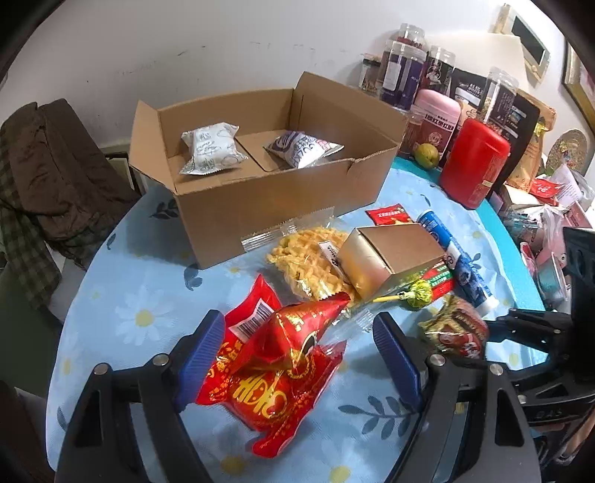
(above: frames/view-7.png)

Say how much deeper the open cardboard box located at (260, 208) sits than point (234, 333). 45 mm.
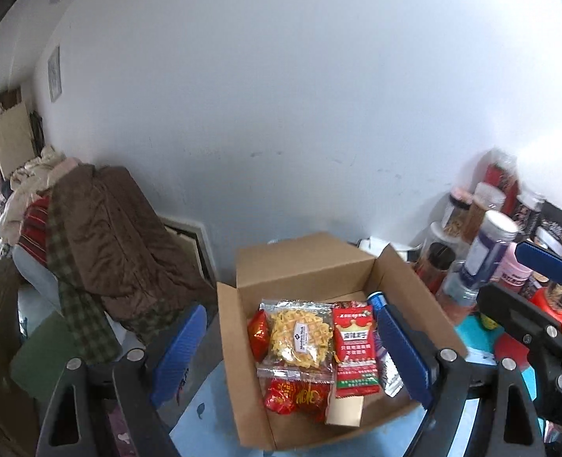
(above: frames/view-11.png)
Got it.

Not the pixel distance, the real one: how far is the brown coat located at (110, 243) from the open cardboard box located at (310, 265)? 533 mm.
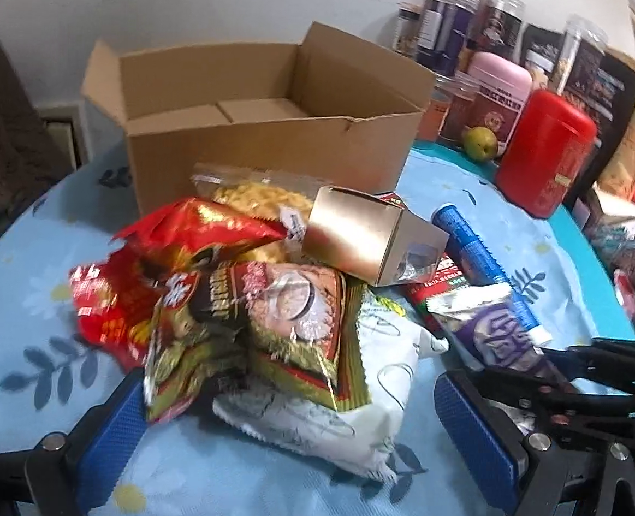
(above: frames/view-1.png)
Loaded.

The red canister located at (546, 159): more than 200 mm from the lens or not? Yes.
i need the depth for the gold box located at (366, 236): 141 mm.
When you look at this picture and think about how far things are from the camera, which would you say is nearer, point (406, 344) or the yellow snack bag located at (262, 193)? Point (406, 344).
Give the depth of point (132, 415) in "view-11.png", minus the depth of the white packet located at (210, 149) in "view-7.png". -206 mm.
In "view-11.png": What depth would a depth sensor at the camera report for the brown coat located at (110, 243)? 533 mm.
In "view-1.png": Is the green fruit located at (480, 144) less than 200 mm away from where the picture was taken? No.
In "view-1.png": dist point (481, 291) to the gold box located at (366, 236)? 104 mm.
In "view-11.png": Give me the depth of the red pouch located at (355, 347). 283 mm.
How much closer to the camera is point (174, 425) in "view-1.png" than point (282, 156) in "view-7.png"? 166 mm.
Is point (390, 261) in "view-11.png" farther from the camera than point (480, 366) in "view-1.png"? Yes.
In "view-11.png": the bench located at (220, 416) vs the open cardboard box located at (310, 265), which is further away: The open cardboard box.
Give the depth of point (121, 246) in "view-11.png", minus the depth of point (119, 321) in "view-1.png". 438 mm.
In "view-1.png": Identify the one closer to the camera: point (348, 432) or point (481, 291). Point (348, 432).
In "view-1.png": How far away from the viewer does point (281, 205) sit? 197 mm.
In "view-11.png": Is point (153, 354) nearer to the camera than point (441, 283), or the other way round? Point (153, 354).
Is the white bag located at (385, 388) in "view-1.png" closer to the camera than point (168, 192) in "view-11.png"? Yes.
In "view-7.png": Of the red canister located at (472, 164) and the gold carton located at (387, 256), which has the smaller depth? The gold carton.
